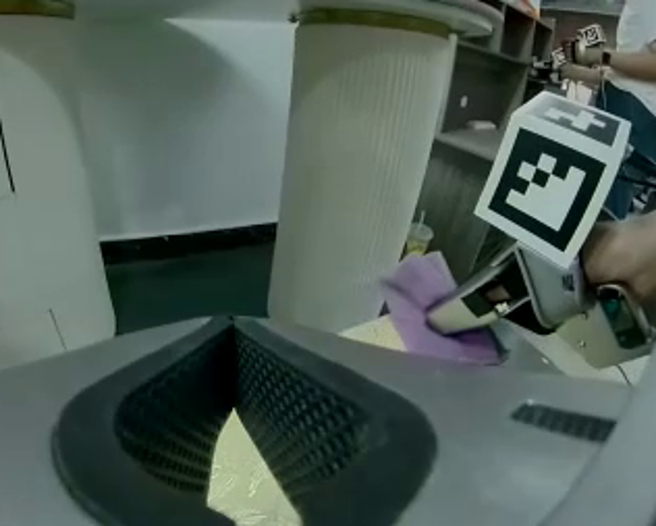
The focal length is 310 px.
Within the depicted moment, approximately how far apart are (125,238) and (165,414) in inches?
37.86

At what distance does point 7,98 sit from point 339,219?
1.778 feet

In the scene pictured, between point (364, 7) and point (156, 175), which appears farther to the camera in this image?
point (156, 175)

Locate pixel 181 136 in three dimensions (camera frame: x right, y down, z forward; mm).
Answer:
(-394, -339, 745)

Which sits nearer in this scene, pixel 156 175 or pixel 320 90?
pixel 320 90

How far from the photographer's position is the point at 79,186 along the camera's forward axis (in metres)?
0.396

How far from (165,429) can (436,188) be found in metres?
1.231

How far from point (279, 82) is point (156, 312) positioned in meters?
0.745

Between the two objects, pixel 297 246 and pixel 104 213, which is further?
pixel 104 213

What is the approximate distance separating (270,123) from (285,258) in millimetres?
448

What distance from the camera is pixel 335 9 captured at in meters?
0.371

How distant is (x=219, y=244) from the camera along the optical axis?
3.361 ft

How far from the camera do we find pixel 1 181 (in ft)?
0.793

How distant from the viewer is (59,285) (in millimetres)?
400

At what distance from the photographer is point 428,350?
29.2 cm

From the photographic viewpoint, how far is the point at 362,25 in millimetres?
377

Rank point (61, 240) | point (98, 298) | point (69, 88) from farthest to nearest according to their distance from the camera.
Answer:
1. point (98, 298)
2. point (61, 240)
3. point (69, 88)

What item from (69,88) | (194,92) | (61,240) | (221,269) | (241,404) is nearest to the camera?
(241,404)

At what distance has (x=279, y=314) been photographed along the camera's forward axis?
0.775 m

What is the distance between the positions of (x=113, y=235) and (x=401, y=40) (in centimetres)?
91.3

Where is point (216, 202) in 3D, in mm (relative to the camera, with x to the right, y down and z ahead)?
(-344, -181, 934)

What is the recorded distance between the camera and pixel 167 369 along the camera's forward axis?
0.238 feet

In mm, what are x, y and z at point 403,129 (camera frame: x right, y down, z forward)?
(130, -204, 486)
